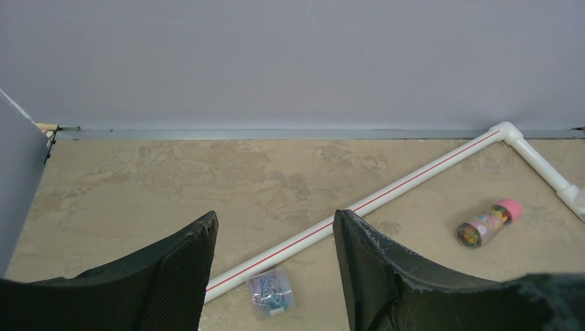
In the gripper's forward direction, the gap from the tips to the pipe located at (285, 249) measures 5.2 inches.
